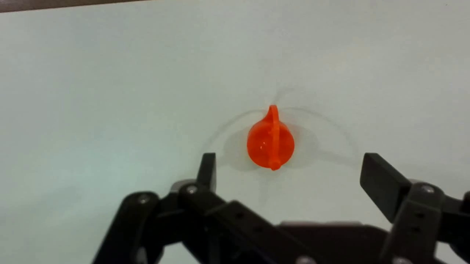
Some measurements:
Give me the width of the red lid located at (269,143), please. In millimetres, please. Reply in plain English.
About 42 millimetres.

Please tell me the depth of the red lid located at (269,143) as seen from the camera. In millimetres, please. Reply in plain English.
Close to 225 millimetres.

